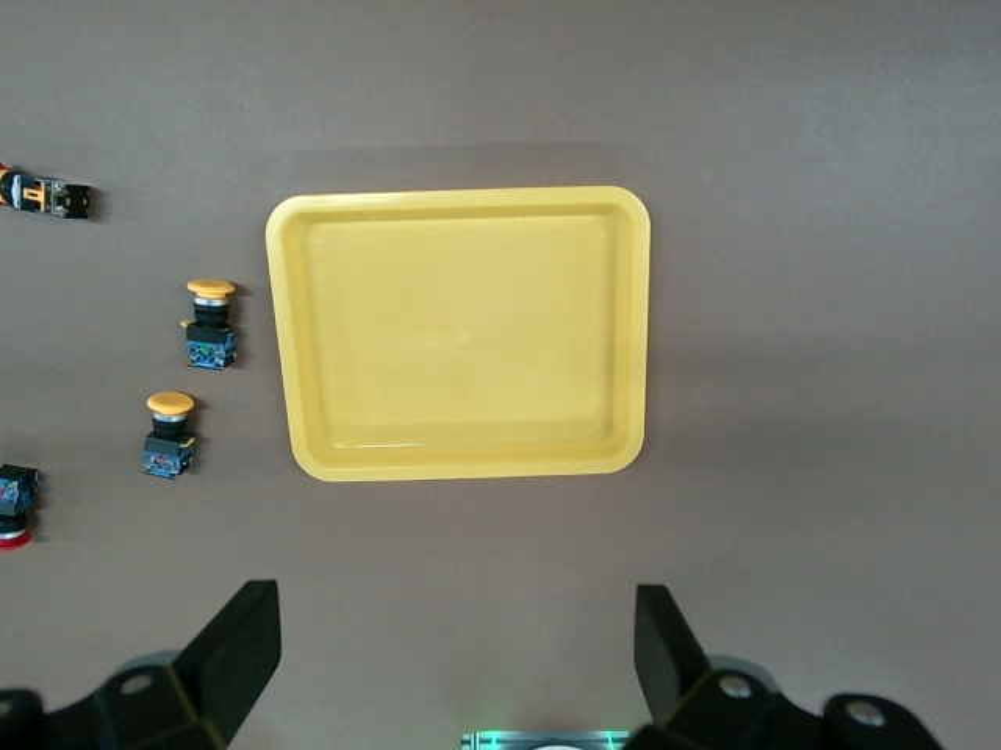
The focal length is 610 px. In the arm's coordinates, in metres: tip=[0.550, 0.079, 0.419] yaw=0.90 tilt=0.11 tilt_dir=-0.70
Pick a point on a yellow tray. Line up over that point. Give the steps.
Yellow tray: pixel (463, 327)
Going straight down, the gripper lands at: (489, 341)
Gap right in the picture ≈ -0.024 m
Gap up in the picture ≈ 0.013 m
Picture right, in the arm's axes = (cos(yaw), sin(yaw)) = (cos(0.90), sin(0.90)) = (0.622, 0.783)
Picture up, in the arm's axes = (-sin(yaw), cos(yaw)) = (-0.783, 0.622)
Move = gap right × picture right + gap up × picture up = -0.024 × (0.622, 0.783) + 0.013 × (-0.783, 0.622) = (-0.025, -0.011) m
Goal = tip + move = (0.550, 0.079) + (-0.025, -0.011) = (0.525, 0.068) m
Length of the move = √((-0.025)² + (-0.011)²) = 0.027 m
Lined up already (within 0.02 m)? 0.027 ≥ 0.02, so no
